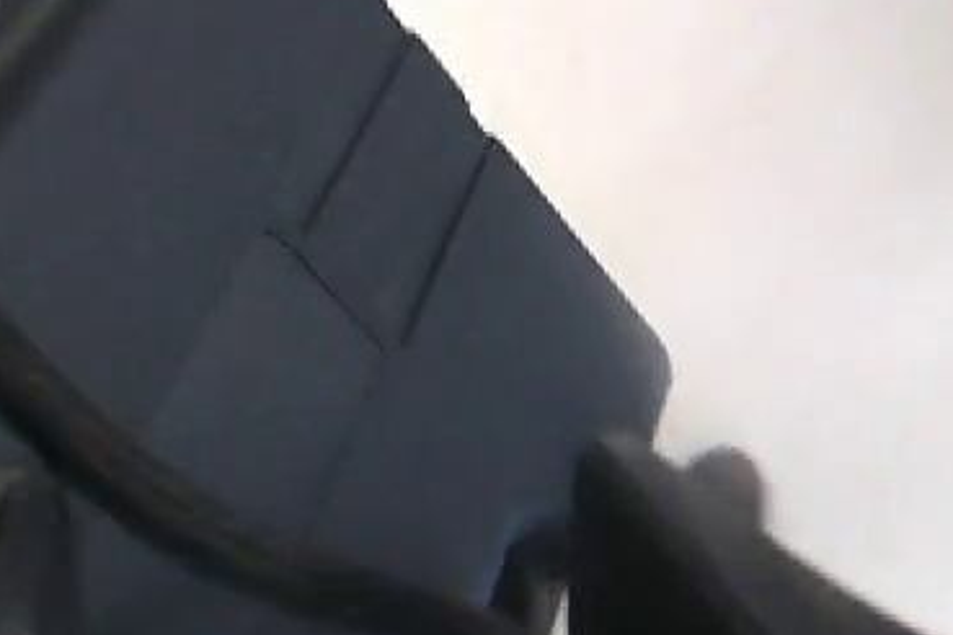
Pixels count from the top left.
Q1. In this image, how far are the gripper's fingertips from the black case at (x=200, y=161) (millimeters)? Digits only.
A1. 165

